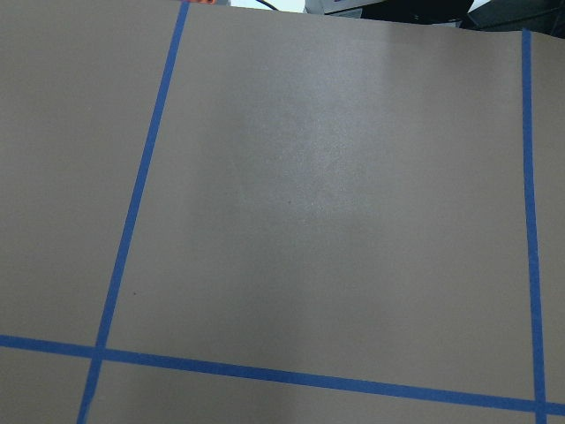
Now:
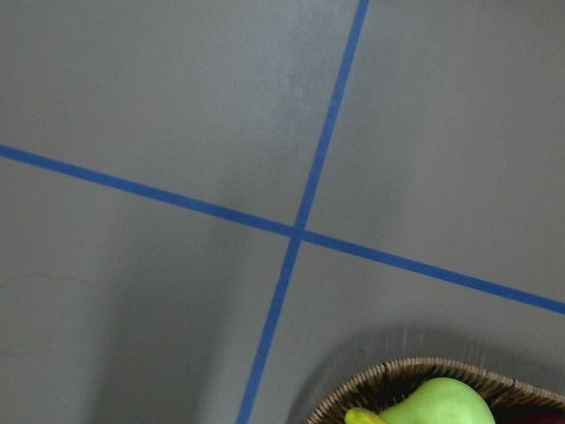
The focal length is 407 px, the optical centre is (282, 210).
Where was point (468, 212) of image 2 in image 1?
out of view
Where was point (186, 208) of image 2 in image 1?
[428, 400]
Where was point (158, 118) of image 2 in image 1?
[377, 311]
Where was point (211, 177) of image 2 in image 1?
[443, 363]
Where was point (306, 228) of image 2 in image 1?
[549, 400]
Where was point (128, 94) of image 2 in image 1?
[342, 291]
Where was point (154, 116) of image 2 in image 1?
[373, 309]
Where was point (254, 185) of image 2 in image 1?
[486, 363]
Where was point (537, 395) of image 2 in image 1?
out of view
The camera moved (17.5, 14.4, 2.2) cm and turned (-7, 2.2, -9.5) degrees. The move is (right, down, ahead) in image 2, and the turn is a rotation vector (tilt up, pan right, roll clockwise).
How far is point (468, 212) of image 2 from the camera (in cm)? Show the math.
In image 1: out of view, so can't triangulate
Depth: about 38.4 cm
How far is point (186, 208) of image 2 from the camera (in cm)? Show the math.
In image 1: (428, 400)
Lens distortion: small
Corrected for the turn = (428, 400) rotated by (7, -2.2, 9.5) degrees = (377, 359)
Parallax in x = 377 - 186 = 191 px
Pixels from centre = 377 - 282 = 95 px
Depth = (focal length * move right - pixels from centre * move ahead) / parallax = (407 * 17.5 - 95 * 2.2) / 191 = (7122.5 - 209) / 191 = 6913.5 / 191 = 36.2 cm
